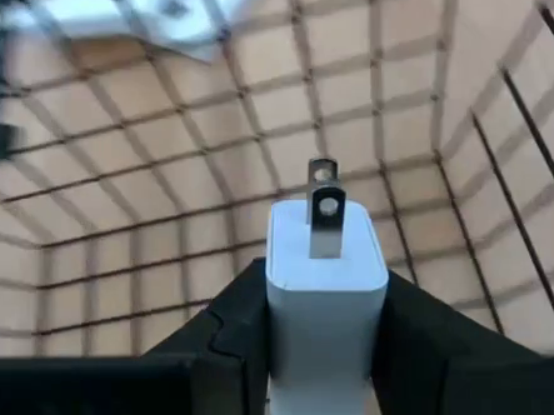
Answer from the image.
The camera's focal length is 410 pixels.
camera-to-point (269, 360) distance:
0.083 metres
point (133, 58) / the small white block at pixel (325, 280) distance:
0.264 metres
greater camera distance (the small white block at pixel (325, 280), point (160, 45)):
point (160, 45)
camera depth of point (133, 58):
0.284 metres
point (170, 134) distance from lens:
0.254 metres
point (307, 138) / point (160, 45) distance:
0.130 metres
